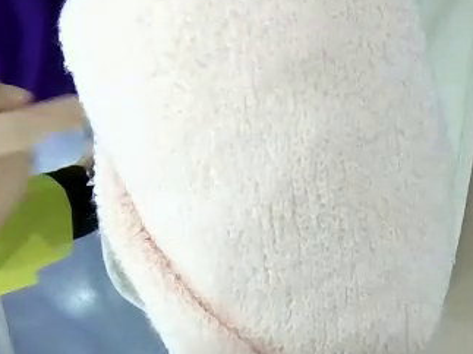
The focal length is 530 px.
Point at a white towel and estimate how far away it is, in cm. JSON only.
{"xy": [245, 59], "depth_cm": 7.6}
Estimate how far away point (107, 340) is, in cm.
217.2
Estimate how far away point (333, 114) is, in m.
0.082
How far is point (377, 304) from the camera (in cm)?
9.3
